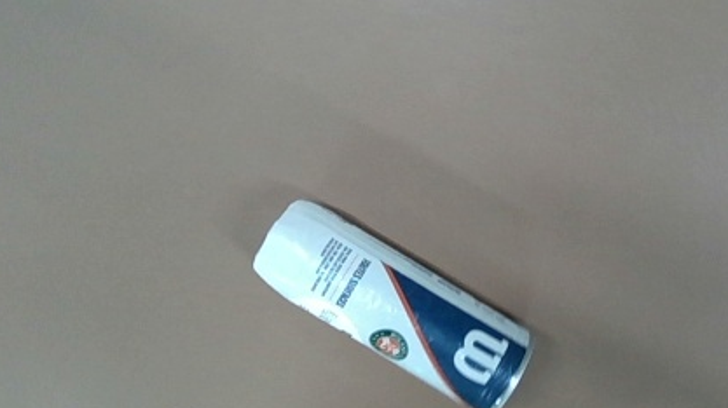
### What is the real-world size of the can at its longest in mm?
Best guess, 212 millimeters.

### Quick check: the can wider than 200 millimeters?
nope

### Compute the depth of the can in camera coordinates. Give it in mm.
I'd estimate 487 millimeters.

